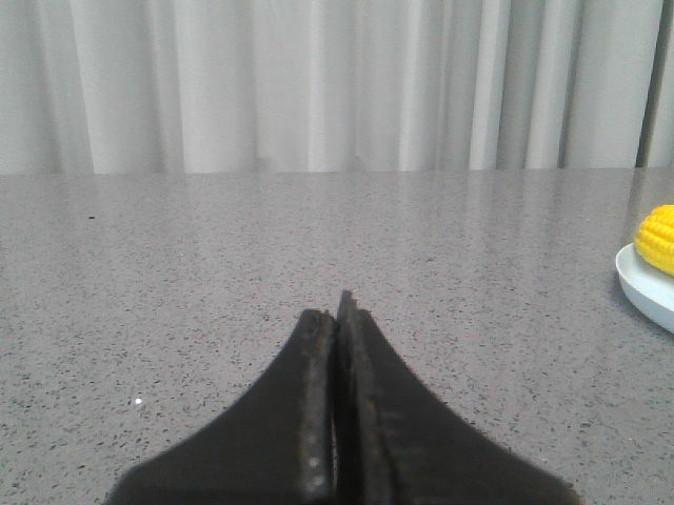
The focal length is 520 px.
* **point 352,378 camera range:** 3.7 in
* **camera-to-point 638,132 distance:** 29.5 in
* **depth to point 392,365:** 3.7 in
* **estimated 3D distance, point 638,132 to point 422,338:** 24.2 in
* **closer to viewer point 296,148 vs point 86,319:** point 86,319
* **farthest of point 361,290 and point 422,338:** point 361,290
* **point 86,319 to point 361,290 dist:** 7.3 in
